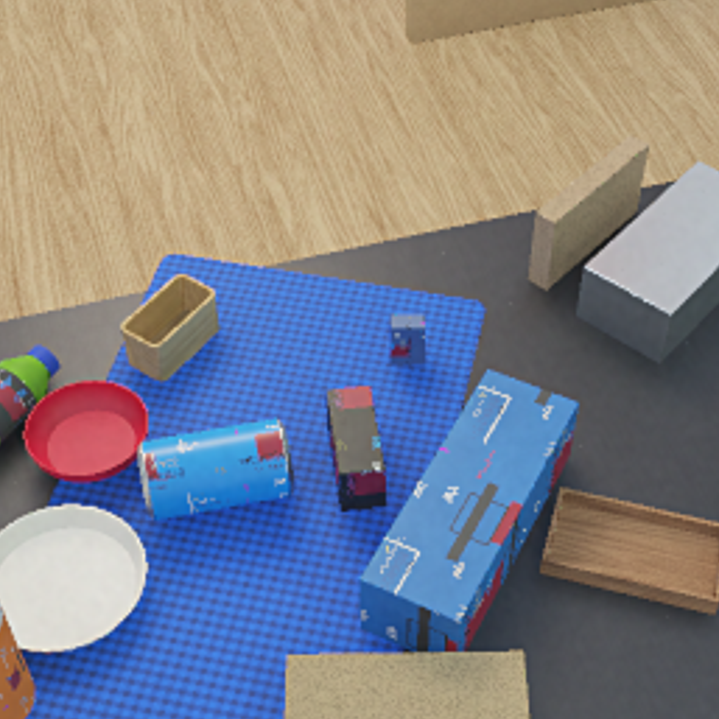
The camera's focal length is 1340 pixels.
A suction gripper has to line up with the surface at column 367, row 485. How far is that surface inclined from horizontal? 89°
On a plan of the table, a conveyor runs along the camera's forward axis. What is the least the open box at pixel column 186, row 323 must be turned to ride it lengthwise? 36°
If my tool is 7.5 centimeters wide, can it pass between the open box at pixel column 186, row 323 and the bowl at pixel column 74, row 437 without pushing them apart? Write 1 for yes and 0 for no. 0
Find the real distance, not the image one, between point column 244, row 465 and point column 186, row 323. 18.4 centimeters
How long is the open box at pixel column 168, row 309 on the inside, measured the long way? 8.1 centimeters
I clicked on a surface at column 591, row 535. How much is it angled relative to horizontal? 0°
